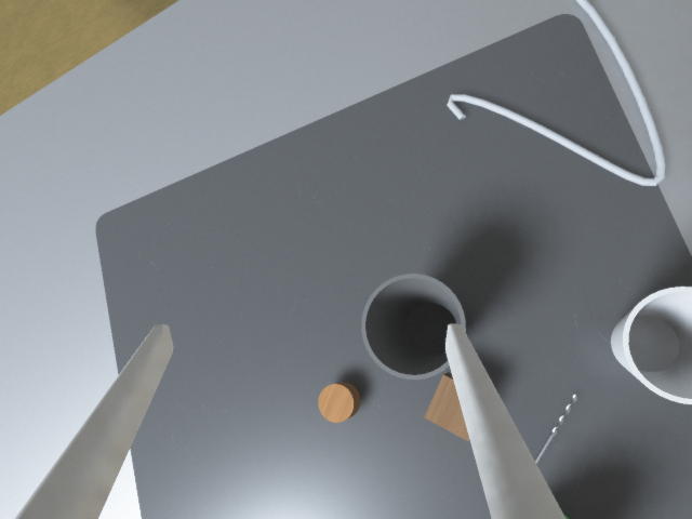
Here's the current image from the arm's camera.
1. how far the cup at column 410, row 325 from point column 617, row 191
8 inches
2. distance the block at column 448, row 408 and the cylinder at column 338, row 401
4 inches
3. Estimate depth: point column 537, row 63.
17 inches
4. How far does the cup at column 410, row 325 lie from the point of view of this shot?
16 inches
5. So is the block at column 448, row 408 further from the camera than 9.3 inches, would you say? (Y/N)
Y
